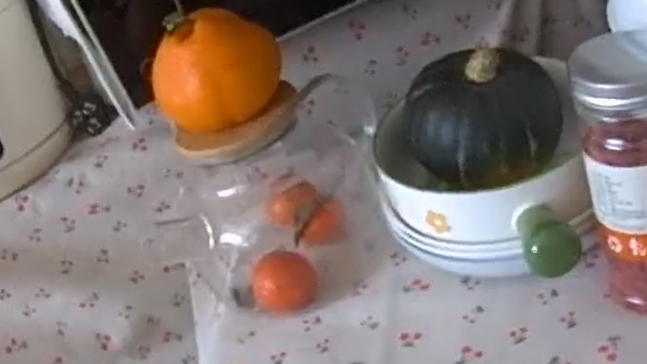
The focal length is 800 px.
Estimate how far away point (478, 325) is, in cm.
47.3
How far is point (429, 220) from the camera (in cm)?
47.5
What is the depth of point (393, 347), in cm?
48.7
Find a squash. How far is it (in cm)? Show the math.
Location: (216, 61)
Endpoints: (174, 123), (236, 14)
Apparent size = sqrt((236 - 174)^2 + (123 - 14)^2) = 125 px
Real size: about 7.8 cm
Depth = focal length * real size / apparent size = 800 * 7.8 / 125 = 49.9 cm
